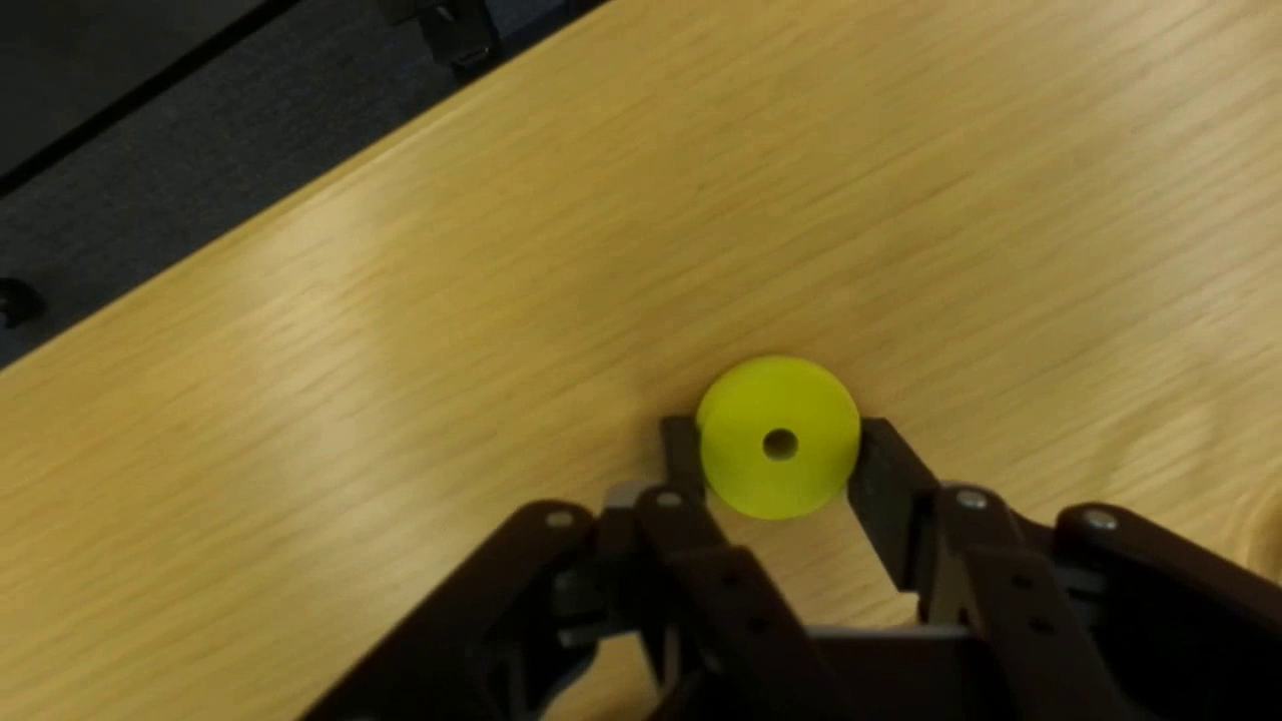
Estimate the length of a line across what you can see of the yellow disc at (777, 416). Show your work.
True span ≈ 3.6 cm
Endpoints: (770, 357), (789, 517)
Span in the image = √((789 - 770)² + (517 - 357)²) = 161 px
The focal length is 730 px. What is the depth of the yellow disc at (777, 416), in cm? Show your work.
Distance = focal length × true span / span in the image = 730 × 3.6 / 161 = 16.3 cm
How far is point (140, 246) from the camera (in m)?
1.001
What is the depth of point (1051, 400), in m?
0.175
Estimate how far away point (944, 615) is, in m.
0.112
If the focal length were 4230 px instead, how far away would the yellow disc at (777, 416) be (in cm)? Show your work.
Distance = focal length × true span / span in the image = 4230 × 3.6 / 161 = 94.6 cm
